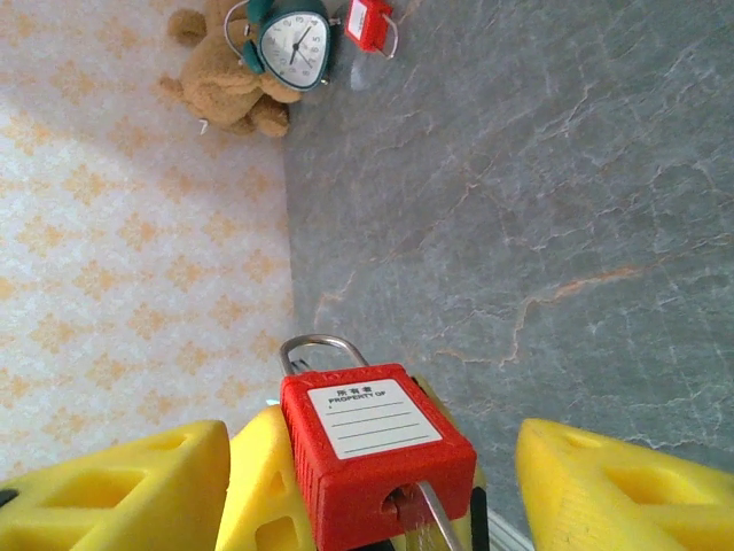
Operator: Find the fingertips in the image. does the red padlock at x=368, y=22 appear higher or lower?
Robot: Higher
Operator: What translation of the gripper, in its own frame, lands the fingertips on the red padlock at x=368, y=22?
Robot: 0.3 centimeters to the left, 9.8 centimeters up and 37.3 centimeters forward
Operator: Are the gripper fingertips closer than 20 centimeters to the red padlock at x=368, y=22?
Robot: Nope
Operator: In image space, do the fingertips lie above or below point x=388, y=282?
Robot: Below
